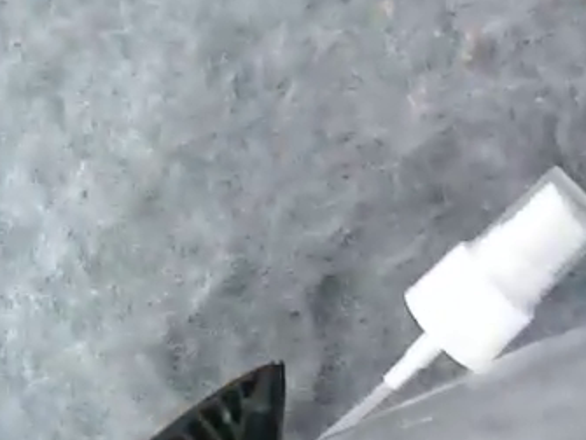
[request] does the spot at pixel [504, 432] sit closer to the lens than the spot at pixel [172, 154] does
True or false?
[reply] True.
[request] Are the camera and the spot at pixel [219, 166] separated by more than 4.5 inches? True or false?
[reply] True.
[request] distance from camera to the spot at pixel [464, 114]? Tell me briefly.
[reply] Maybe 6.8 inches.
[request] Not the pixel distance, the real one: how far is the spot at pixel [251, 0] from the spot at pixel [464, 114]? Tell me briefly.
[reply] About 2.4 inches.
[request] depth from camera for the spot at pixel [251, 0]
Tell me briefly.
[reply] Somewhere near 7.7 inches.
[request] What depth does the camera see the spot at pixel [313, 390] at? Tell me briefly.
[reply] It's about 7.4 inches away.
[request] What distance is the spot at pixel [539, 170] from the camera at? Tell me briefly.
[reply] Somewhere near 6.5 inches.
